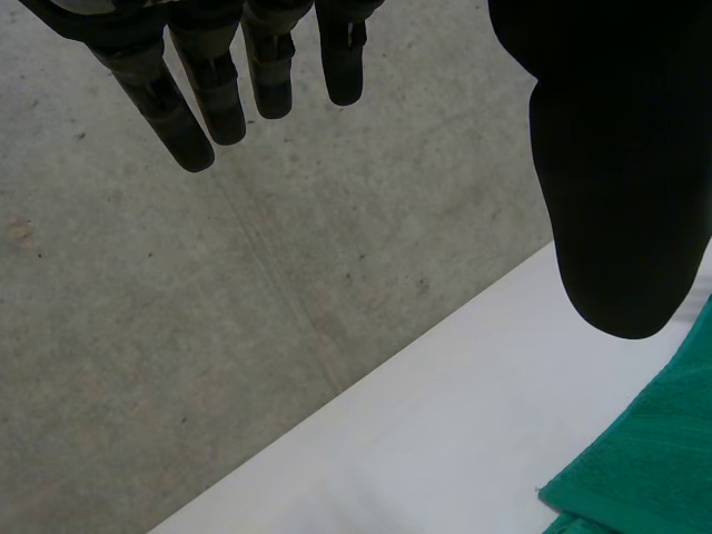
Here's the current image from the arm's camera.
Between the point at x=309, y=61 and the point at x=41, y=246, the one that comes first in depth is the point at x=41, y=246.
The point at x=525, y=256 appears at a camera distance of 839 mm.
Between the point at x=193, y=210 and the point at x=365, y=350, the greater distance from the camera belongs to the point at x=365, y=350.
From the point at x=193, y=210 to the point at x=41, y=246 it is 183 mm.
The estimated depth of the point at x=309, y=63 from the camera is 676 mm.
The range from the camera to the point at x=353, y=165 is 701 mm.
